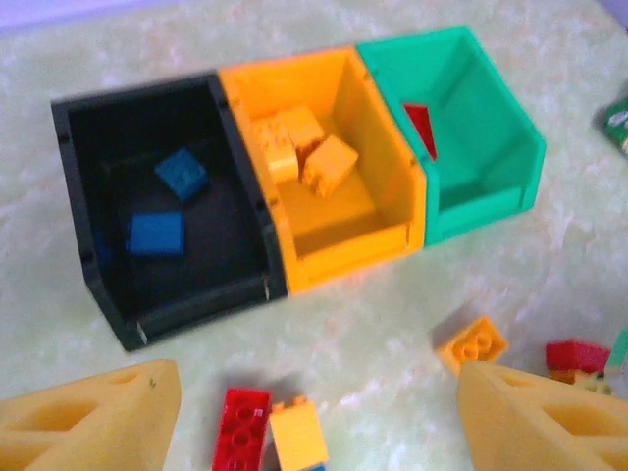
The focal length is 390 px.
Q: To have a horizontal scan of the image reach the blue block at pixel (182, 172) only after the orange lego at pixel (478, 340), should it begin at the right or left edge?
A: right
Q: Is it wrong to say the blue block at pixel (182, 172) isn't to the left of the orange lego at pixel (478, 340)?
A: yes
